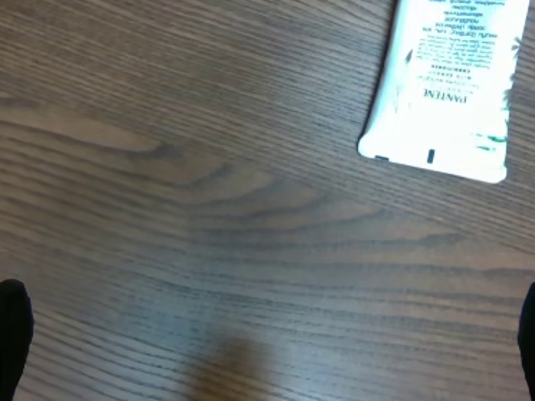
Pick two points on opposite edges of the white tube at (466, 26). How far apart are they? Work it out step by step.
Physical size ≈ 6.4 cm
Edges: (393, 17), (522, 34)
Size in pixels = sqrt((522 - 393)^2 + (34 - 17)^2) = 130 px
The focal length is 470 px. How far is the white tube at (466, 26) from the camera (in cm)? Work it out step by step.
Distance = focal length * physical size / size in pixels = 470 * 6.4 / 130 = 23.1 cm
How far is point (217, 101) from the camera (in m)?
0.269
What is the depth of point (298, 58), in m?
0.266
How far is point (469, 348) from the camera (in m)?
0.275
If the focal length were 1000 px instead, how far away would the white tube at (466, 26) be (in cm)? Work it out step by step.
Distance = focal length * physical size / size in pixels = 1000 * 6.4 / 130 = 49.2 cm
